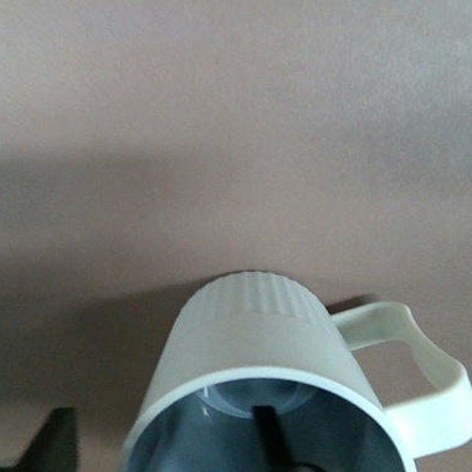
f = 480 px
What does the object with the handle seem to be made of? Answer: It seems to be made of smooth, hard plastic.
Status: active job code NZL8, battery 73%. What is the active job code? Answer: NZL8
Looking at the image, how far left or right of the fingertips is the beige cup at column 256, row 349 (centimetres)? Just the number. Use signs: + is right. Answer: +2.8
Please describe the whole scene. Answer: A pale mug with a handle lies on its side on a plain brownish-grey surface, with its open end towards the camera. Dark gripper parts show at the bottom of the view, one of them in front of the mug's opening. Soft shadows fall across the surface.
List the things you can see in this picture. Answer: A pale mug, dark gripper fingers, a plain brownish surface
